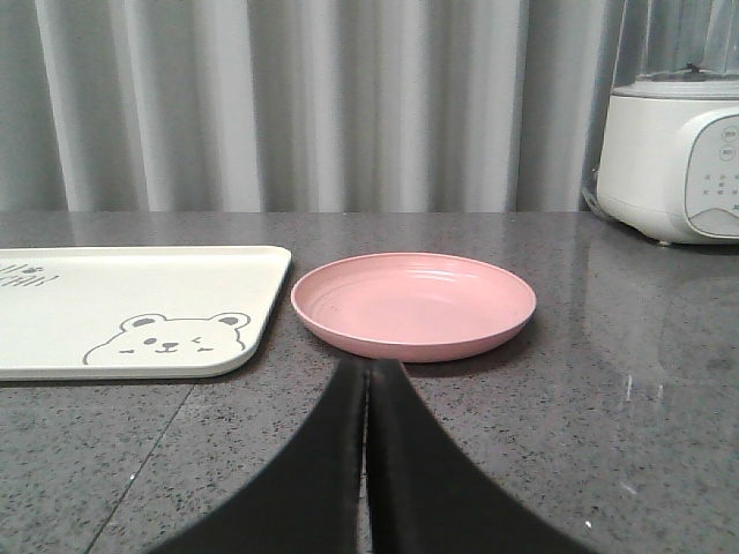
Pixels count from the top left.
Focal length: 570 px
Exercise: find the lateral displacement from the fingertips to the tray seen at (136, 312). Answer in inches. 7.7 inches left.
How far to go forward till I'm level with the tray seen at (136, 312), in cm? 34.4 centimetres.
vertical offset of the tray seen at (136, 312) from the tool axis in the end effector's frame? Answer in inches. 5.8 inches down.
